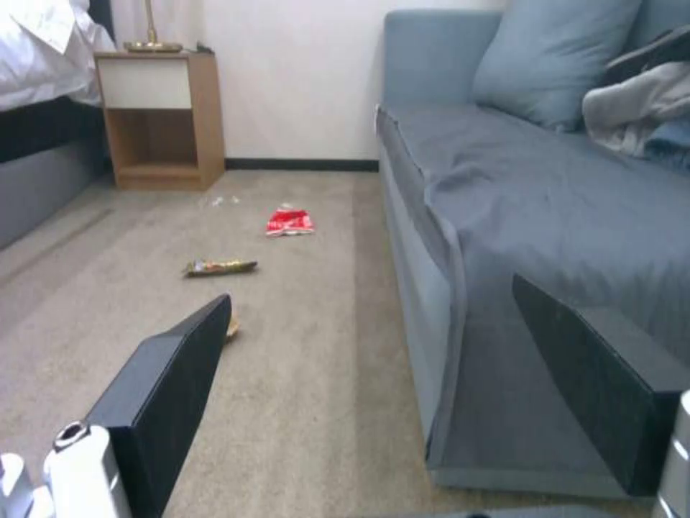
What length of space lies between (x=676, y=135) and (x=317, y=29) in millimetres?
1428

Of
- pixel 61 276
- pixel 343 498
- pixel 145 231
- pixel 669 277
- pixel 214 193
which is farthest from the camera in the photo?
pixel 214 193

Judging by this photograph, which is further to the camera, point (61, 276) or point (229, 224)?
point (229, 224)

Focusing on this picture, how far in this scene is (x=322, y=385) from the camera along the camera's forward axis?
67.9 cm

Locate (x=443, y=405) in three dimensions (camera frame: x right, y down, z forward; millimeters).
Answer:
(106, 121, 377)

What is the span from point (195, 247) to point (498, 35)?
1.293 m

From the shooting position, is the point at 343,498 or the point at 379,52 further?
the point at 379,52

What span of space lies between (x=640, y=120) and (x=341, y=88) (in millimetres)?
1289

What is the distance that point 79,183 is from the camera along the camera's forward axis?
1531 millimetres

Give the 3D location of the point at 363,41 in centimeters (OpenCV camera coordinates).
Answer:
(9.3, -77.3, 170.6)

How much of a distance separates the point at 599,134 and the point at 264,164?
4.889 ft

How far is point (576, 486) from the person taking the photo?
17.08 inches

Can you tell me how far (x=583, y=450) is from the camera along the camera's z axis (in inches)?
15.78

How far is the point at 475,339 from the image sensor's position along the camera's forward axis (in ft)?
1.194

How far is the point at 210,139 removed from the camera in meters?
1.671

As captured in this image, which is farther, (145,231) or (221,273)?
(145,231)

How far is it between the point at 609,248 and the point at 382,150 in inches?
32.51

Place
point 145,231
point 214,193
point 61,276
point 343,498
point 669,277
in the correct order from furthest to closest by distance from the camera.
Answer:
point 214,193
point 145,231
point 61,276
point 343,498
point 669,277

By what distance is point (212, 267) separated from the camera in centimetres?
102.4

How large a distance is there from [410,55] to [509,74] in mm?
507

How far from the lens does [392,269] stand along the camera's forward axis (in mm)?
1046

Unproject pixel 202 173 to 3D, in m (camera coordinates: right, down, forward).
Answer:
(-0.639, -0.275, 1.591)

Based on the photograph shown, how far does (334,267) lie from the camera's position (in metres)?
1.050
